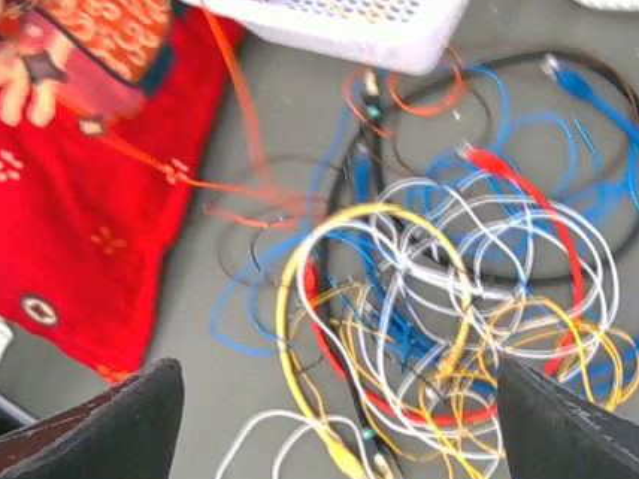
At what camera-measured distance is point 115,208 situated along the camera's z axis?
534 millimetres

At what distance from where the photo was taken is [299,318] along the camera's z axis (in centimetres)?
49.0

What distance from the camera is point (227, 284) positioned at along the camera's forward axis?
0.530 metres

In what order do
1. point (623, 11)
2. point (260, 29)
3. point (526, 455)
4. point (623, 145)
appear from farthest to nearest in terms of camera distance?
point (260, 29) > point (623, 11) > point (623, 145) > point (526, 455)

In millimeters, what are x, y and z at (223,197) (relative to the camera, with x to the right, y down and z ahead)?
(-90, -39, 566)

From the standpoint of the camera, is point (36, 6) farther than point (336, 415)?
Yes

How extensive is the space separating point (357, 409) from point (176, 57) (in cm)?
34.9

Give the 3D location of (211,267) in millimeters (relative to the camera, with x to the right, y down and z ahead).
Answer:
(-99, 27, 543)

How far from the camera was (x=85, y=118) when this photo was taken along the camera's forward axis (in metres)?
0.510

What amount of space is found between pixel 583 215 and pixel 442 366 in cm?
15.5

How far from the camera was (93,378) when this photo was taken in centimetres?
55.1

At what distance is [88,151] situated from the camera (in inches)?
20.32

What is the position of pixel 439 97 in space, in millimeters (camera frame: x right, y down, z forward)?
(104, -122, 513)

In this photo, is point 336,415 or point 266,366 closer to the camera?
point 336,415

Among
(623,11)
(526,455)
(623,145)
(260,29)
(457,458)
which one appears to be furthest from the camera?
(260,29)

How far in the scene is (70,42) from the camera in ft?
1.672

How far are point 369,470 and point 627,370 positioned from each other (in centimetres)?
19.5

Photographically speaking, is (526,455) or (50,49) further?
(50,49)

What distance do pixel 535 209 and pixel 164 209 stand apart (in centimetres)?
32.2

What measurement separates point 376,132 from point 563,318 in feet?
0.745

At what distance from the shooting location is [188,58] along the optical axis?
0.554 m

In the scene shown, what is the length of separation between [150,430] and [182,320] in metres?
0.426

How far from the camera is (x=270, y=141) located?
568 millimetres
